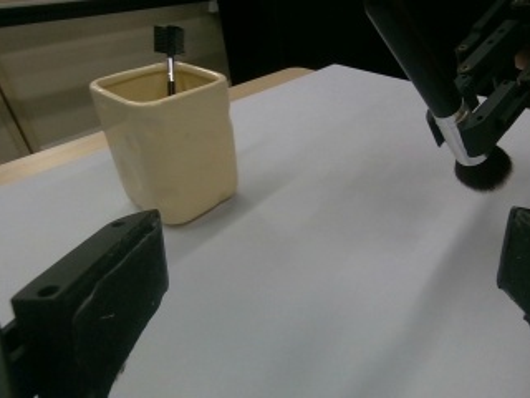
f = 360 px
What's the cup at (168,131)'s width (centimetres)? ~9.7 centimetres
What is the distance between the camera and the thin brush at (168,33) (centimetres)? ~29.8 centimetres
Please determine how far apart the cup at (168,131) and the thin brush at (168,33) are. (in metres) ~0.106 metres
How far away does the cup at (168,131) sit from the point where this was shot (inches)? ~9.7 inches
